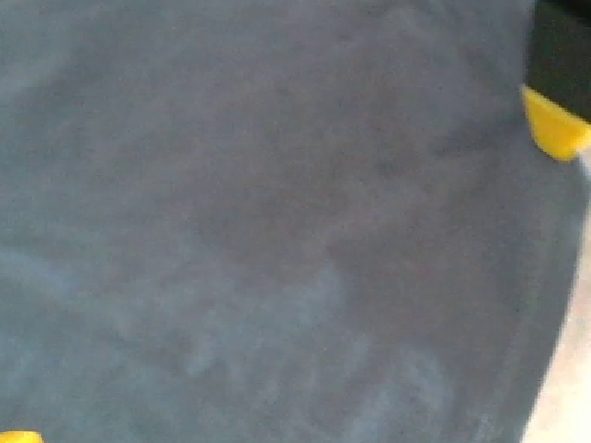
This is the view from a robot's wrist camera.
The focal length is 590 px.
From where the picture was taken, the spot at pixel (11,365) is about 27.5 cm away.
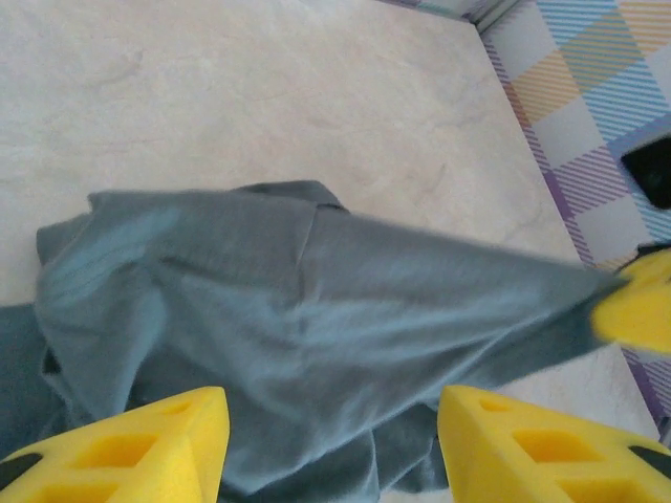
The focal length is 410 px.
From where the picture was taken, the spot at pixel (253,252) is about 18.8 cm away.
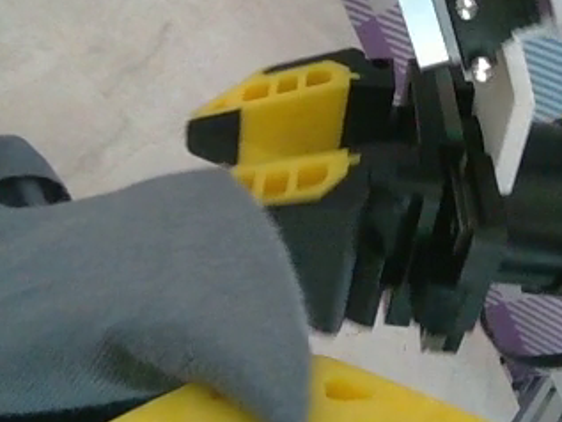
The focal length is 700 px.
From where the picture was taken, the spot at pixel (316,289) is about 20.8 cm away.
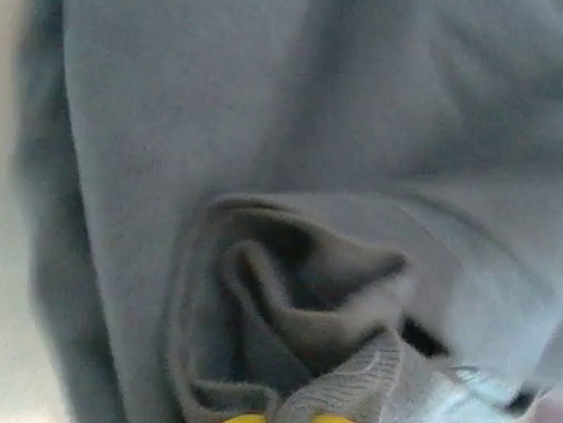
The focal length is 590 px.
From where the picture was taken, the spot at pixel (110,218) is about 12.9 cm away.
